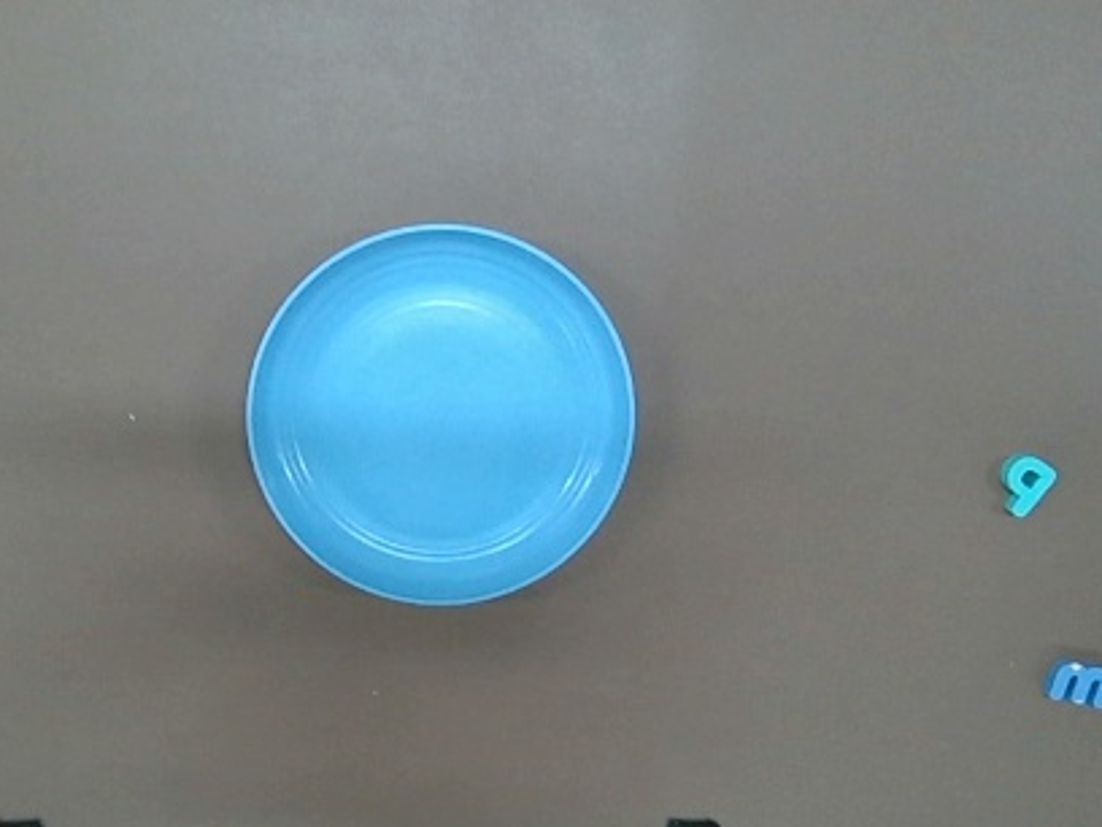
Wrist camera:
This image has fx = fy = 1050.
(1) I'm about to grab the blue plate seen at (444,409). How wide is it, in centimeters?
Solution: roughly 19.7cm
